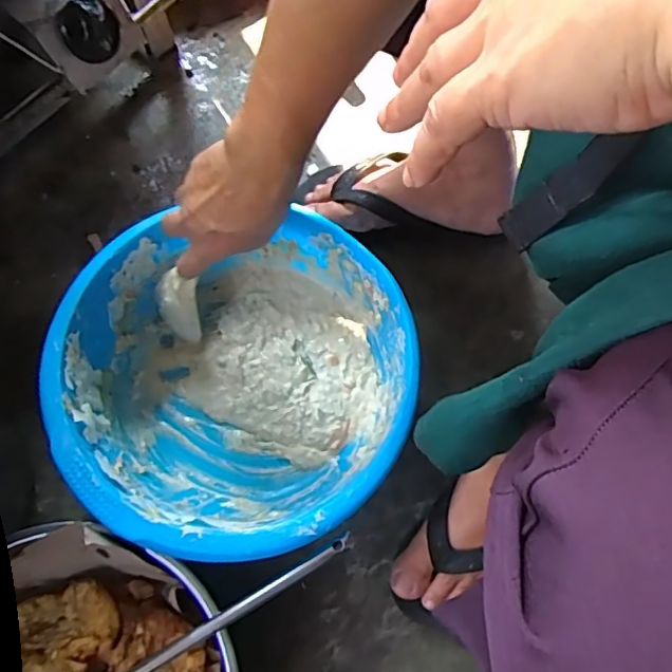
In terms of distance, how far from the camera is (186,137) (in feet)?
2.206

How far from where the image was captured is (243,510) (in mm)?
523

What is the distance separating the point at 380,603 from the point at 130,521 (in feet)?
0.737

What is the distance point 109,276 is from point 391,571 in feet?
1.123

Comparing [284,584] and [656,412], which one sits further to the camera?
[284,584]

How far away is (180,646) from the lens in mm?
428

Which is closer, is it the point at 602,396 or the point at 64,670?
the point at 602,396

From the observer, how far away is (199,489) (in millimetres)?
539

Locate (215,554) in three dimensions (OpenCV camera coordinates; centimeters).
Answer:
(-8.6, 15.5, 42.7)

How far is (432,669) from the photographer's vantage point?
1.642 ft

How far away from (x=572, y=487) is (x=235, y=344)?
1.408ft

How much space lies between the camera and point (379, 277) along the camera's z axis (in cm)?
50.6

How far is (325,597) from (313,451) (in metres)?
0.124

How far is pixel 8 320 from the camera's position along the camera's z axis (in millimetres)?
593

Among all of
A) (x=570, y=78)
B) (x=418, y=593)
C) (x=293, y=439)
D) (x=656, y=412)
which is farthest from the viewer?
(x=293, y=439)

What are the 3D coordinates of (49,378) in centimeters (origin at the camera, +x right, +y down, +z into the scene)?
(-22.2, 3.3, 46.6)

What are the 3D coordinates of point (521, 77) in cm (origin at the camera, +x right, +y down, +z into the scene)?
(4.8, -6.8, 15.8)

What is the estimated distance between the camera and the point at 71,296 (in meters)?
0.487

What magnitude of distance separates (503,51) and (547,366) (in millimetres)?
151

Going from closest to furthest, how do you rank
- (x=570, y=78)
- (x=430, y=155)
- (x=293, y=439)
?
1. (x=570, y=78)
2. (x=430, y=155)
3. (x=293, y=439)

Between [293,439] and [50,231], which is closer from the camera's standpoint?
[293,439]

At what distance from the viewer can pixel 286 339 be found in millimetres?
568

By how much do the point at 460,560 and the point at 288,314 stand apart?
0.866 ft
